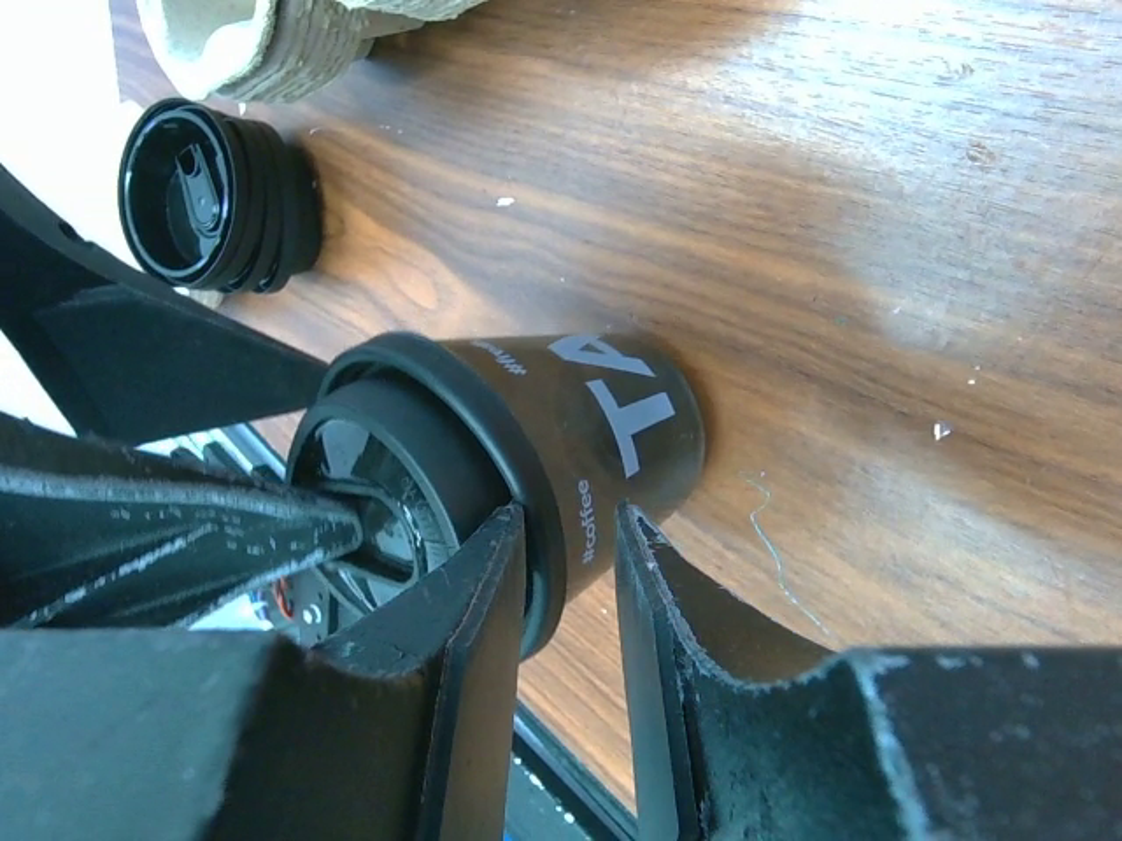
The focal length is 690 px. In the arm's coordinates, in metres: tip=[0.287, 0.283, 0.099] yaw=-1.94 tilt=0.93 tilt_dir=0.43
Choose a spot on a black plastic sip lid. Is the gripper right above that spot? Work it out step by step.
Black plastic sip lid: pixel (216, 197)
Spot straight below the gripper: (568, 514)
Offset right in the picture ≈ -0.283 m
Offset up in the picture ≈ 0.076 m
Picture right, in the arm's axes = (cos(yaw), sin(yaw)) = (cos(-1.94), sin(-1.94)) = (-0.361, -0.933)
Picture up, in the arm's axes = (-sin(yaw), cos(yaw)) = (0.933, -0.361)
Move = offset right × picture right + offset up × picture up = -0.283 × (-0.361, -0.933) + 0.076 × (0.933, -0.361) = (0.173, 0.237) m
Target = tip + move = (0.287, 0.283) + (0.173, 0.237) = (0.460, 0.520) m
Distance to move = √(0.173² + 0.237²) = 0.293 m
Lined up (within 0.02 m)? 0.293 ≥ 0.02, so no
